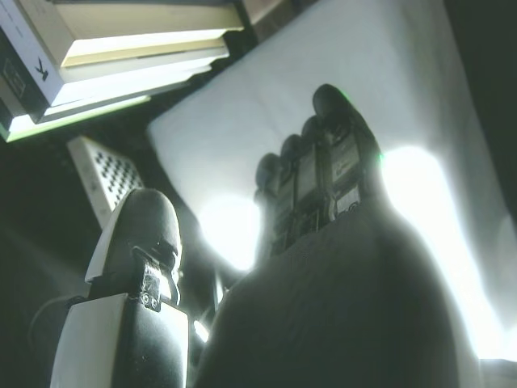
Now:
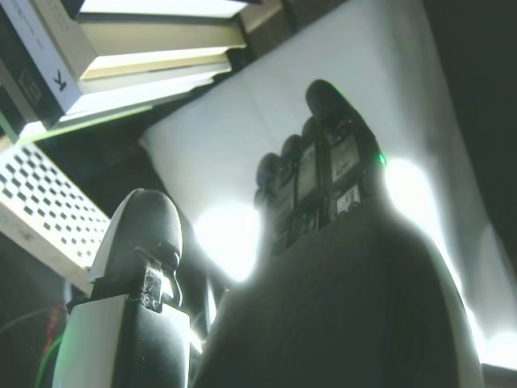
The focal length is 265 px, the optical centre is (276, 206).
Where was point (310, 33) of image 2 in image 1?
[313, 13]
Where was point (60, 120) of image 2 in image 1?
[47, 113]
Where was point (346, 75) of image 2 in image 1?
[353, 57]
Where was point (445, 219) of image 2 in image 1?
[461, 210]
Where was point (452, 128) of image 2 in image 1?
[469, 113]
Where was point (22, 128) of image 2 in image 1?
[10, 123]
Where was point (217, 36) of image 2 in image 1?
[212, 18]
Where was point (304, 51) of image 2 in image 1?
[308, 33]
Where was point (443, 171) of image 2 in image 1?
[458, 159]
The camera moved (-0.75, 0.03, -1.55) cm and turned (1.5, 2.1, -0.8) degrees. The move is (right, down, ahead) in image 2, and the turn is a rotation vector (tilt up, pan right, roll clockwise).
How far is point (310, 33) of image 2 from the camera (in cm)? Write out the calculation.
Match in image 1: (313, 13)
Lens distortion: small
Without the rotation = (313, 13) rotated by (-1.5, -2.1, 0.8) degrees = (305, 25)
Parallax in y = 25 - 33 = -8 px, too small to triangulate
Estimated depth: about 31.5 cm
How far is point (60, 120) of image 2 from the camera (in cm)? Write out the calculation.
Match in image 1: (47, 113)
Lens distortion: small
Without the rotation = (47, 113) rotated by (-1.5, -2.1, 0.8) degrees = (33, 114)
Parallax in x = 33 - 60 = -27 px
Pixels from centre = 33 - 276 = -243 px
Depth = (focal length * move right - pixels from centre * move ahead) / parallax = (265 * (-0.75) - (-243) * (-1.55)) / (-27) = (-198.75 - 376.65) / (-27) = -575.4 / (-27) = 21.3 cm
